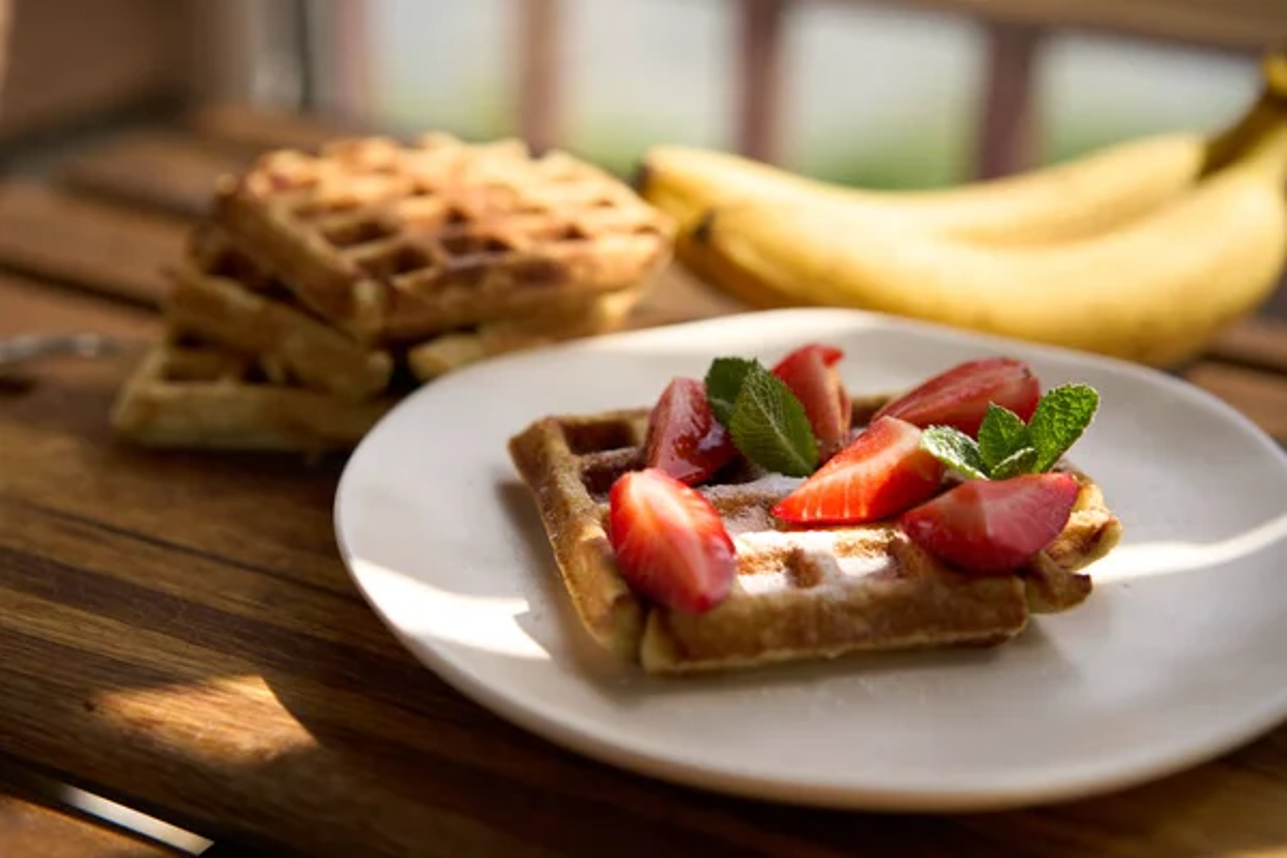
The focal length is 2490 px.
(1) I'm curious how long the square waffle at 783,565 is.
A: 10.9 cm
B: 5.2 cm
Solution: A: 10.9 cm
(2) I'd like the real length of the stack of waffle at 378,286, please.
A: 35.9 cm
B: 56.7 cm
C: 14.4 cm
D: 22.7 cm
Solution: C: 14.4 cm
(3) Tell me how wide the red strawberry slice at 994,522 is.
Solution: 1.9 cm
